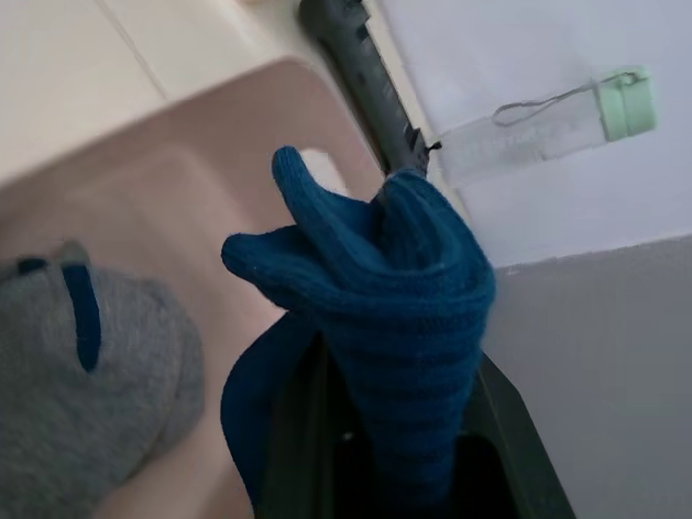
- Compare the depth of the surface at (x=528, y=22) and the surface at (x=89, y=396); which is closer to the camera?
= surface at (x=89, y=396)
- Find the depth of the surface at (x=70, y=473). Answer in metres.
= 0.135
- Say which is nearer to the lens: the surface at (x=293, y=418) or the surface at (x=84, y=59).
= surface at (x=293, y=418)
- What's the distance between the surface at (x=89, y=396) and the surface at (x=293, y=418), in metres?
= 0.112
